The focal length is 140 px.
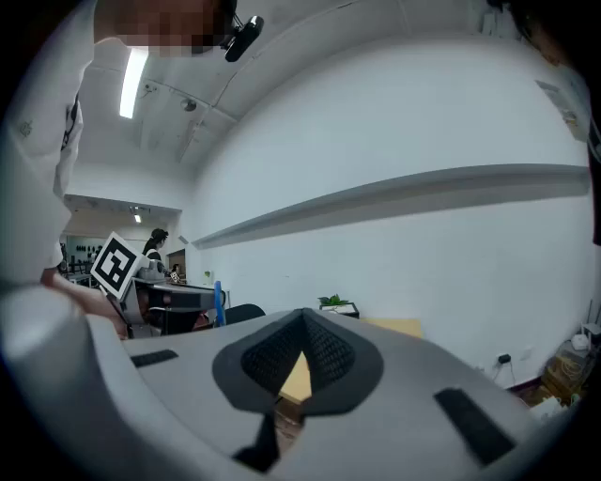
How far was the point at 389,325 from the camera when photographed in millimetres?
628

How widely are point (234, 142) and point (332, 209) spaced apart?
1694 millimetres

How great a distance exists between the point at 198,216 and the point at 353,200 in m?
2.410

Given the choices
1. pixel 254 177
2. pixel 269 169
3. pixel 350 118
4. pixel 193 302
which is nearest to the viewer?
pixel 193 302

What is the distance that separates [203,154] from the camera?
222.1 centimetres

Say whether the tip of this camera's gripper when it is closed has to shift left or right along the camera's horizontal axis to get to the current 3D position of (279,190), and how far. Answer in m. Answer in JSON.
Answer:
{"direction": "left", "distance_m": 0.159}

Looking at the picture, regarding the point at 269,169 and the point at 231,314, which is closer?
the point at 231,314

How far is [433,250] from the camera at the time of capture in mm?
600

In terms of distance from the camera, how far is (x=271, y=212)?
3.506ft

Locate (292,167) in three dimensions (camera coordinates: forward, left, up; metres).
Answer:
(0.968, 0.066, 0.529)

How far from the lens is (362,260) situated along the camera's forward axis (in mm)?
819

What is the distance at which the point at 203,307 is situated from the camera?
0.167 m

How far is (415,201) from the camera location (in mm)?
660

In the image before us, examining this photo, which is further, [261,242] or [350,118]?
[261,242]

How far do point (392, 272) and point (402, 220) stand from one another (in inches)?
12.02

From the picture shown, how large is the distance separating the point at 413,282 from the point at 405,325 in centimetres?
24.0

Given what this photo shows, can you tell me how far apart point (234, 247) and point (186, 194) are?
2.087m

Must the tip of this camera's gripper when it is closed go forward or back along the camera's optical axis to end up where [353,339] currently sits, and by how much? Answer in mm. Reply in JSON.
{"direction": "back", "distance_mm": 48}

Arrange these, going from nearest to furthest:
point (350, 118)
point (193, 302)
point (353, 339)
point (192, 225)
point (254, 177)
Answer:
point (353, 339)
point (193, 302)
point (350, 118)
point (254, 177)
point (192, 225)

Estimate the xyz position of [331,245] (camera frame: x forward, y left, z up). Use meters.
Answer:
(0.936, -0.204, -0.037)

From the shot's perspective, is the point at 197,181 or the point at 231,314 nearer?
the point at 231,314

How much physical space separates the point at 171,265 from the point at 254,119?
4714mm

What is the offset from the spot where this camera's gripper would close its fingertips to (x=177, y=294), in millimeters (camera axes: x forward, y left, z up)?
(37, 154, -18)

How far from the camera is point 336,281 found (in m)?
0.905

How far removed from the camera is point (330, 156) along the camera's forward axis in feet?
2.641

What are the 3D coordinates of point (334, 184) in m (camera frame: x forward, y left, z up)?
(0.780, -0.193, 0.323)

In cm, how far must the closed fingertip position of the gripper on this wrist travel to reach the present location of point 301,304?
104.2
